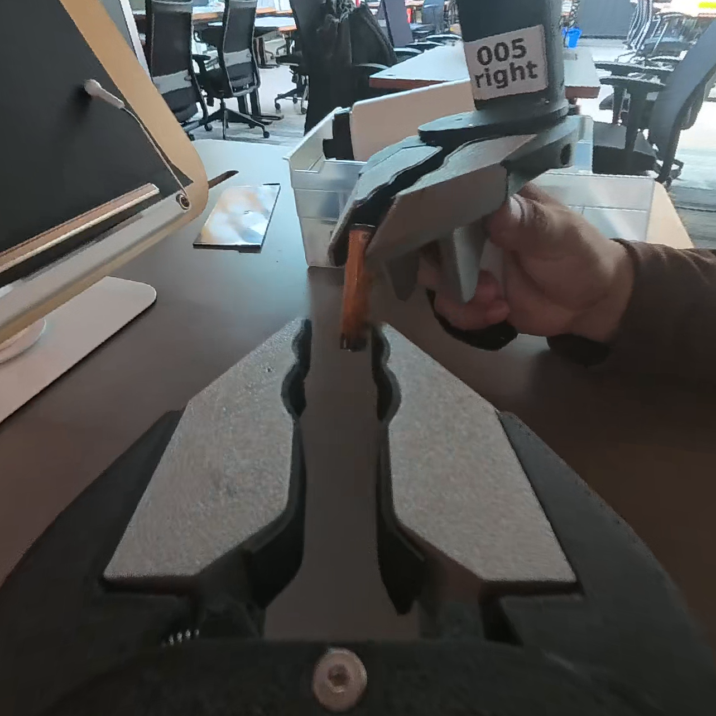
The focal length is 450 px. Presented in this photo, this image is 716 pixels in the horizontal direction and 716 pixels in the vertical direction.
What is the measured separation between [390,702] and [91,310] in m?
0.403

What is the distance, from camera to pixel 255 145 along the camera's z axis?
0.794 meters

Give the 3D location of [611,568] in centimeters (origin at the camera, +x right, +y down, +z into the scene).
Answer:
(3.7, 3.1, 6.6)

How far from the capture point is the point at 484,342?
0.903 ft

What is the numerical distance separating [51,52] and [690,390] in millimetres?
472

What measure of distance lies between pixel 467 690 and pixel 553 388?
285mm

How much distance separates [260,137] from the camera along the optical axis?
3881 mm

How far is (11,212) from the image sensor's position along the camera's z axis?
9.39 inches

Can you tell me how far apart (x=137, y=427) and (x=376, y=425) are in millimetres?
149

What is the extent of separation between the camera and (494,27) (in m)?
0.219

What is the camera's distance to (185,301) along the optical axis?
1.275ft

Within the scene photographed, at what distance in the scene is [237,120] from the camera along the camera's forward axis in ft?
13.169

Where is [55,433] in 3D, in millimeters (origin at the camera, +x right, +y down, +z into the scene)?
(-186, 46, 268)

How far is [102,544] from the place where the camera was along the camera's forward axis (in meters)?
0.067

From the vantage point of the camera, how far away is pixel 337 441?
26.8 cm

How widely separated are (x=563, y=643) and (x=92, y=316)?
39.9 cm

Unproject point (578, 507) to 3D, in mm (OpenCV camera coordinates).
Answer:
(36, 25, 75)

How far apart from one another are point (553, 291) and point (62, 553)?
0.832 ft
